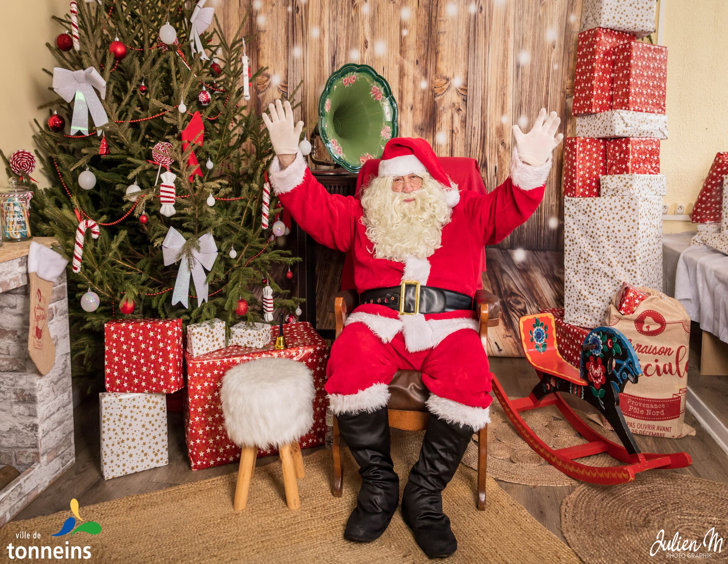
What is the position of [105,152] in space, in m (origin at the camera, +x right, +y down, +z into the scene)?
(-0.96, -0.48, 1.90)

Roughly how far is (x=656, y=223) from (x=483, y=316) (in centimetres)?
145

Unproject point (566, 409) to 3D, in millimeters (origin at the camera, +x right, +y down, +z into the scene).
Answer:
(913, 573, 2312)

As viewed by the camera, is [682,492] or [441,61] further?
[441,61]

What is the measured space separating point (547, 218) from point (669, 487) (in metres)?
1.68

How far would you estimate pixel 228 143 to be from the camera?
221 centimetres

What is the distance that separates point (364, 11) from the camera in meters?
3.03

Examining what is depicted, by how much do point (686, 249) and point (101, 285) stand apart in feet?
9.73

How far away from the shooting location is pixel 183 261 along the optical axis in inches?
75.9

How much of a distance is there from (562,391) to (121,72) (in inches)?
87.4

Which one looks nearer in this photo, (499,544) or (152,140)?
(499,544)

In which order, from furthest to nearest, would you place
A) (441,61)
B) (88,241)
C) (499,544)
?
(441,61) → (88,241) → (499,544)

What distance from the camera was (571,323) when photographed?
8.93ft

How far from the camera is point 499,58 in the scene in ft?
9.82

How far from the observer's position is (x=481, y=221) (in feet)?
6.61

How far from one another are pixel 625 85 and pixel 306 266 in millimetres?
1853

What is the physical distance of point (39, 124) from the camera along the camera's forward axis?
6.82 ft

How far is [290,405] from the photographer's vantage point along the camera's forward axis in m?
1.63

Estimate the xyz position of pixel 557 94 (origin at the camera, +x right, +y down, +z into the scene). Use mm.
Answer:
(1118, -1085, 2975)

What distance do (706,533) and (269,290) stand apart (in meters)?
1.73

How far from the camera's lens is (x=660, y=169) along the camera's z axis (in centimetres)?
313

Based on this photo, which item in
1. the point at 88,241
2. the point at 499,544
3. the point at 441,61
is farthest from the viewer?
the point at 441,61

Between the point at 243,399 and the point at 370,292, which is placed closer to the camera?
the point at 243,399
